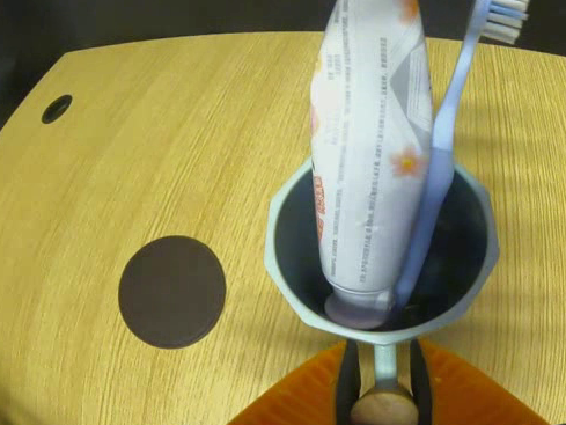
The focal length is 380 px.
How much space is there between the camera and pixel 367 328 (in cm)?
12.5

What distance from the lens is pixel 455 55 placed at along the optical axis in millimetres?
302

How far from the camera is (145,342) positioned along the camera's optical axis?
0.803 feet

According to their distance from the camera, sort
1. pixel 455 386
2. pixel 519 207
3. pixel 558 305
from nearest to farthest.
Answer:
pixel 455 386
pixel 558 305
pixel 519 207

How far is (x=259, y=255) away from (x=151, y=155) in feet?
0.52

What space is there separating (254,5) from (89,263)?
0.33m

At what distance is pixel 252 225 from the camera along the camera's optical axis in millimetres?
267

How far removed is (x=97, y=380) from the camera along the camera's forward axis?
24.0 centimetres

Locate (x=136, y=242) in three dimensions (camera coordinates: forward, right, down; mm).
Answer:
(287, -122, 29)

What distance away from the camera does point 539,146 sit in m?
0.24

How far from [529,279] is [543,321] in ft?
0.11

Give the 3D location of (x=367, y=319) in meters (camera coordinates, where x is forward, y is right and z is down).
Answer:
(0.125, 0.028, 0.044)

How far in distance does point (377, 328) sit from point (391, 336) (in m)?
0.01

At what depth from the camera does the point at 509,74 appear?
0.28 meters

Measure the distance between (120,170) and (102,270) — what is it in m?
0.11

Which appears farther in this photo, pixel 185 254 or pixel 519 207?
pixel 185 254

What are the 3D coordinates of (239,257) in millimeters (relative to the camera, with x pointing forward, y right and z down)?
(258, -32, 36)

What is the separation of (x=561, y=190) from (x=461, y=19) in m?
0.21

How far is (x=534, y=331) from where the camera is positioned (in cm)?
18.2

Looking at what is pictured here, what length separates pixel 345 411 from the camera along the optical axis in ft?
0.32

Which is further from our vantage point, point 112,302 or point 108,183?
point 108,183

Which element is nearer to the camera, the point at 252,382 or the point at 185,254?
the point at 252,382

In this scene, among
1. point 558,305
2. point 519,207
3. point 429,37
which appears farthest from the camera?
point 429,37
